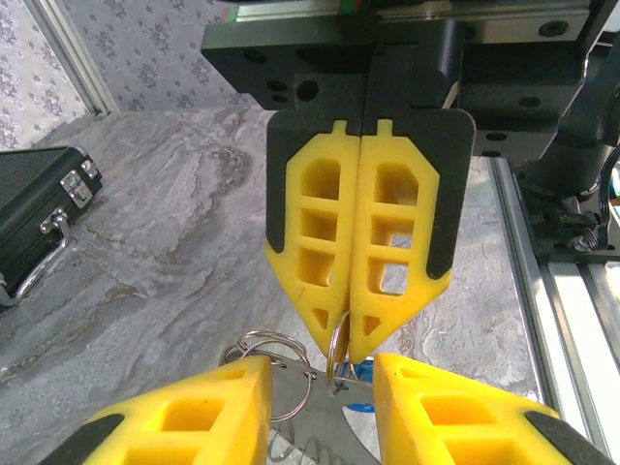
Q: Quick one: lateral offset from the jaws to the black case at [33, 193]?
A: Left by 303 mm.
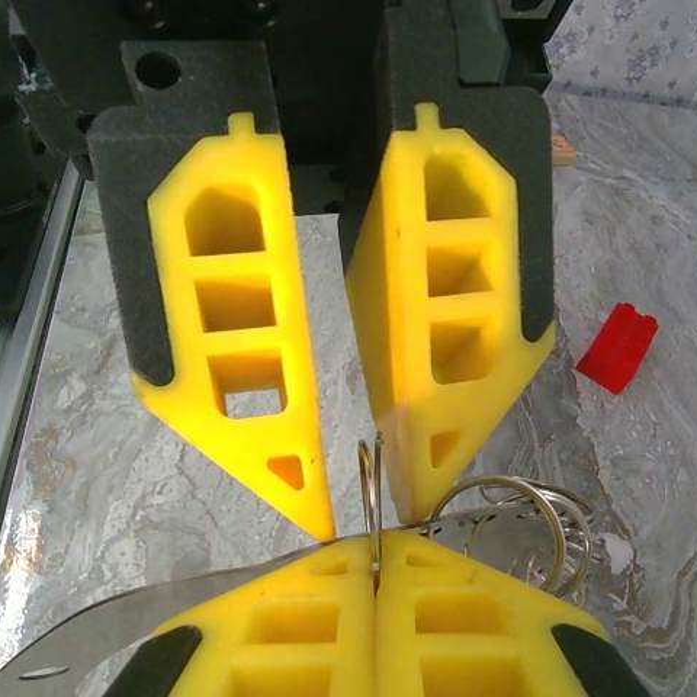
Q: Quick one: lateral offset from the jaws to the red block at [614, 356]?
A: Right by 155 mm.
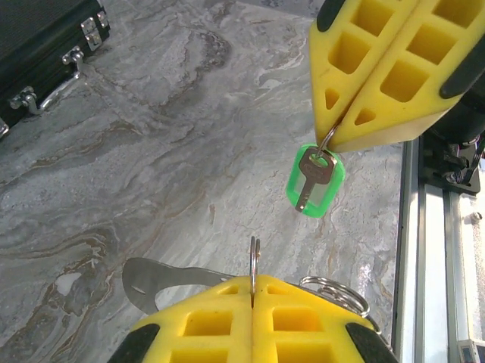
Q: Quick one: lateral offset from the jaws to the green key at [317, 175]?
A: Right by 26 mm.
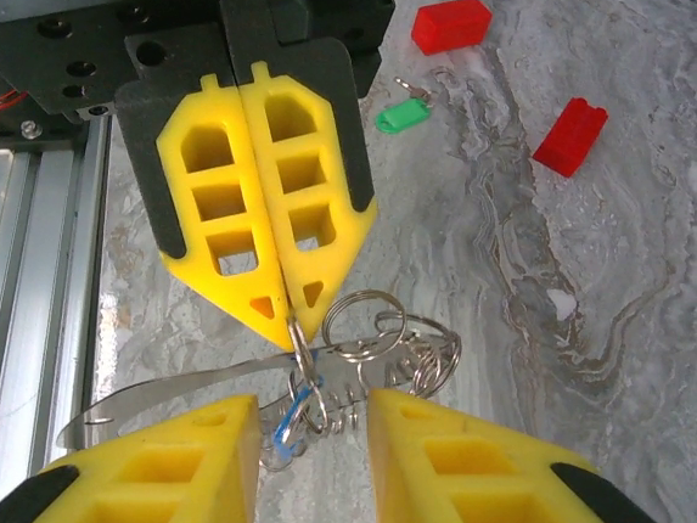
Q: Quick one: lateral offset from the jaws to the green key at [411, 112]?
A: Right by 82 mm.
